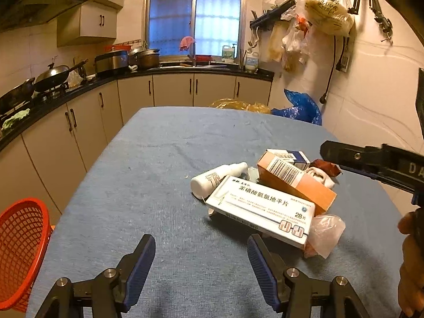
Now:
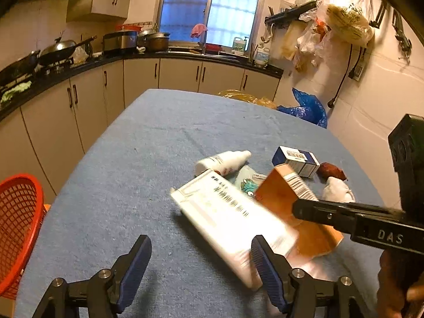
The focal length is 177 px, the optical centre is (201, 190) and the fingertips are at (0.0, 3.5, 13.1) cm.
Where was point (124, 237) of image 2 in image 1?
[122, 249]
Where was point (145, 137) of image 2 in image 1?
[138, 156]
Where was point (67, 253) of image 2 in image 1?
[72, 266]
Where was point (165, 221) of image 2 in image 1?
[157, 232]
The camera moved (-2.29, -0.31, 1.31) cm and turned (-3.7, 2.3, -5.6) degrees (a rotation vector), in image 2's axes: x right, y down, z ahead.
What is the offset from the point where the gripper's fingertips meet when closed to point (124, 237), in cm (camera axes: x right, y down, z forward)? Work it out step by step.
Same point in image 1: (122, 249)
Lens distortion: too large to triangulate
Estimated depth ~ 15.8 cm
Right of the camera ~ -7.6 cm
Down from the camera ~ 4.6 cm
From the fingertips = (right, down, depth) - fingertips = (-7.6, 4.6, 15.8) - (0.0, 3.5, 13.1) = (-7.6, 1.1, 2.7) cm
Would the fingertips close on that exact spot? no
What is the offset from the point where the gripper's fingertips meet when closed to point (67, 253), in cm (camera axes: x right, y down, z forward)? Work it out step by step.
Same point in image 1: (72, 266)
Lens distortion: too large to triangulate
Estimated depth ~ 12.9 cm
Right of the camera ~ -13.3 cm
Down from the camera ~ 6.2 cm
From the fingertips = (right, down, depth) - fingertips = (-13.3, 6.2, 12.9) - (0.0, 3.5, 13.1) = (-13.3, 2.7, -0.2) cm
Would the fingertips close on that exact spot? no
